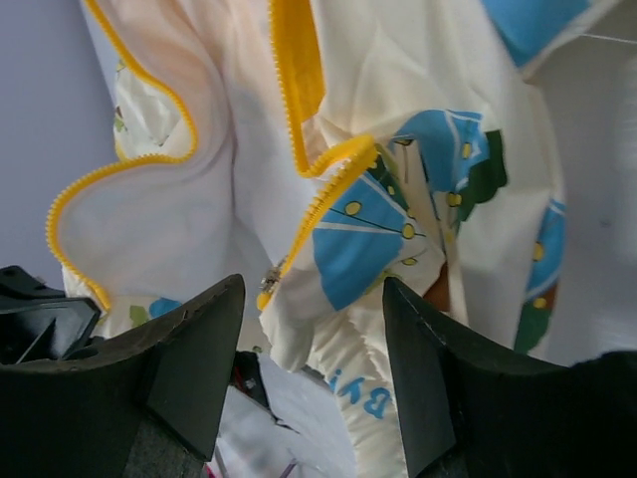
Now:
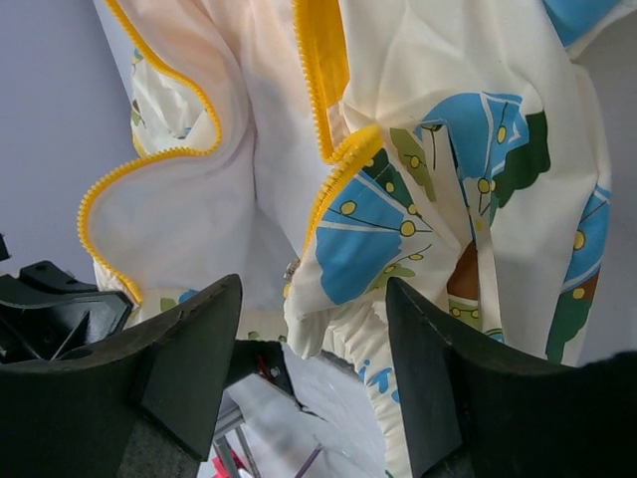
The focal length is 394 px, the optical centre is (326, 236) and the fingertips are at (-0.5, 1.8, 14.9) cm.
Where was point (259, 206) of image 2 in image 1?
[236, 215]
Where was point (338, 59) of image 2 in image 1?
[313, 74]
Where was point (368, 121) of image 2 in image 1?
[345, 134]
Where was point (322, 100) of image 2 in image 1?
[297, 114]
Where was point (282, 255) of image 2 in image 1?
[258, 264]
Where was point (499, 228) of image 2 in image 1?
[463, 240]
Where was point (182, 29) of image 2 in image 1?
[165, 38]
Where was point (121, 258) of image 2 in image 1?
[91, 264]
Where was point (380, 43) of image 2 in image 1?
[354, 59]
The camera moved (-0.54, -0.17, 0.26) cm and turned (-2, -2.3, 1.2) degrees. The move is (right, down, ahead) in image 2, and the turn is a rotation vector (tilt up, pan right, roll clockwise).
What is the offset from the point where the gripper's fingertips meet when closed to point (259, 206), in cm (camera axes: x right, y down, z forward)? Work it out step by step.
In image 1: (236, 215)
Lens distortion: small
Corrected for the turn = (236, 215) rotated by (2, 2.3, -1.2) degrees = (252, 203)
Shift in x = 252 - 259 = -7 px, too small to triangulate
Depth by eye ≈ 31.7 cm
Right of the camera = (x - centre x) · depth / focal length = (259 - 326) · 31.7 / 394 = -5.4 cm
Down from the camera = (y - centre y) · depth / focal length = (206 - 236) · 31.7 / 394 = -2.4 cm
Offset = (right, down, depth) - fingertips = (-5.4, -2.4, 31.7) - (-0.5, 1.8, 14.9) = (-4.9, -4.2, 16.8) cm
If I closed now, would that point be between the fingertips? no
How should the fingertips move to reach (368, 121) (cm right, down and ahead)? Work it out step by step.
In image 1: (345, 134)
Lens distortion: small
Corrected for the turn = (345, 134) rotated by (2, 2.3, -1.2) degrees = (359, 118)
Shift in x = 359 - 368 = -9 px, too small to triangulate
Depth by eye ≈ 18.7 cm
Right of the camera = (x - centre x) · depth / focal length = (368 - 326) · 18.7 / 394 = 2.0 cm
Down from the camera = (y - centre y) · depth / focal length = (121 - 236) · 18.7 / 394 = -5.5 cm
Offset = (right, down, depth) - fingertips = (2.0, -5.5, 18.7) - (-0.5, 1.8, 14.9) = (2.5, -7.3, 3.8) cm
If I closed now, would that point be between the fingertips? no
